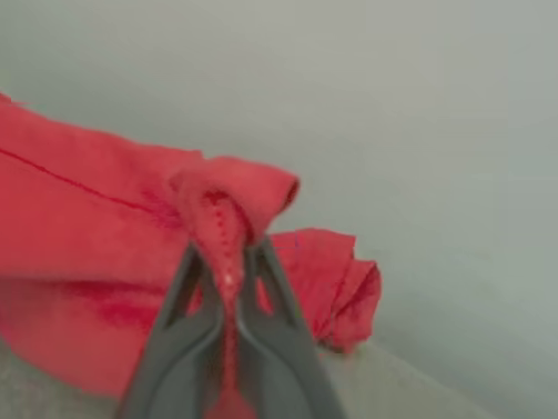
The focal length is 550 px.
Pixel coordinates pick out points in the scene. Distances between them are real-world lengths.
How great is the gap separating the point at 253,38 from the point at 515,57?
6.16 inches

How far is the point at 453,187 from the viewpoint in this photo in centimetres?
37.0

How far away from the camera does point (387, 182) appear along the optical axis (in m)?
0.387

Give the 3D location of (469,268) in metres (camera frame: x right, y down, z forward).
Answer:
(0.136, 0.042, 0.405)

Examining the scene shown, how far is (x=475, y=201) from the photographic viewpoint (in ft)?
1.217

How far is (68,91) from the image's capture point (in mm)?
449

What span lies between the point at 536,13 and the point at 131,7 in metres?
0.257

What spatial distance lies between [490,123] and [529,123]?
2.1cm

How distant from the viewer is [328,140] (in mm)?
384

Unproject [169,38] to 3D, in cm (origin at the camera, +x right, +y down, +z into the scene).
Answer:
(-7.9, -12.3, 38.1)

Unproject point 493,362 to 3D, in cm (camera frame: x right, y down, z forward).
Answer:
(17.1, 12.3, 45.1)

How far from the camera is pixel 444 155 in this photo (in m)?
0.359

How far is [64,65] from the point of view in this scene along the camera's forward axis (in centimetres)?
43.2

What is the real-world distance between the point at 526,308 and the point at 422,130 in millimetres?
159

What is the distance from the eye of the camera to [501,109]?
328mm

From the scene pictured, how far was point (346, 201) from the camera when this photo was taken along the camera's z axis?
409 millimetres
